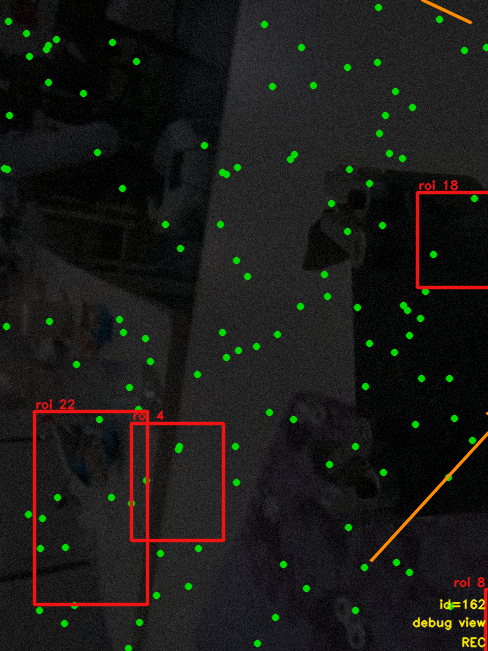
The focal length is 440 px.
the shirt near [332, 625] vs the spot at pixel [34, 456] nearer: The shirt near [332, 625]
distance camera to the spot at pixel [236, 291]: 0.42 metres
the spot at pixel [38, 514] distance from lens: 2.12 metres
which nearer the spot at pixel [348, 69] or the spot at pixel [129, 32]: The spot at pixel [348, 69]
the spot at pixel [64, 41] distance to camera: 3.13 metres
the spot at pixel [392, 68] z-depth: 0.27 metres
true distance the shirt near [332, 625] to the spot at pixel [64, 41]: 3.81 metres
